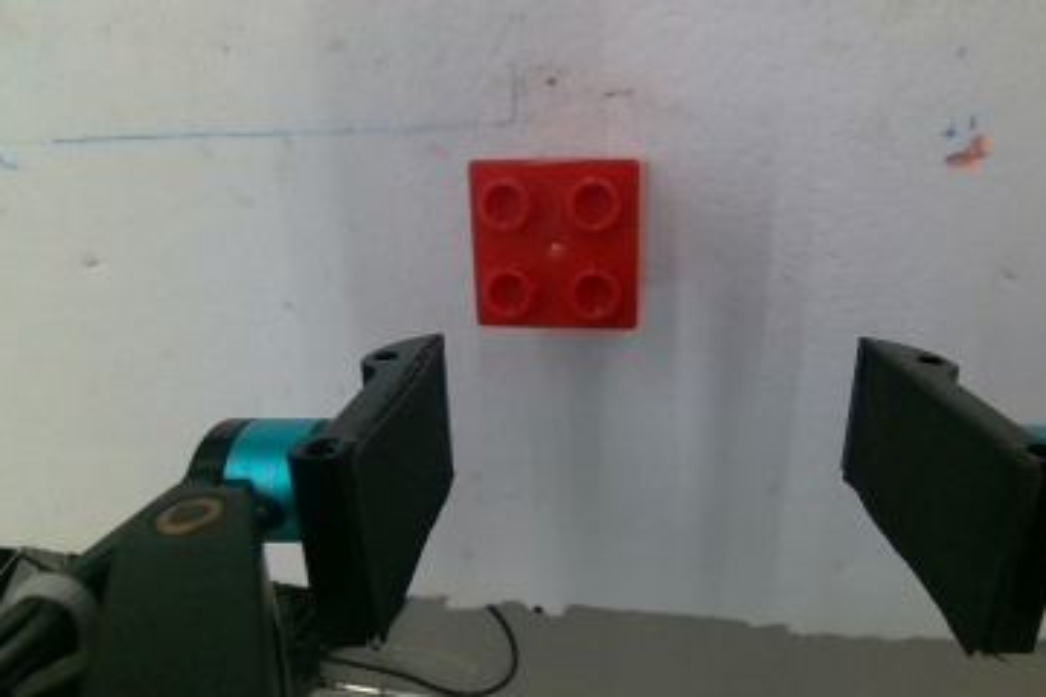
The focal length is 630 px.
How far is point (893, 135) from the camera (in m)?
0.140
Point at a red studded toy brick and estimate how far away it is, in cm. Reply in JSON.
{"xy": [553, 207], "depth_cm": 11.4}
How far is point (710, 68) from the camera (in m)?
0.140
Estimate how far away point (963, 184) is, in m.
0.141
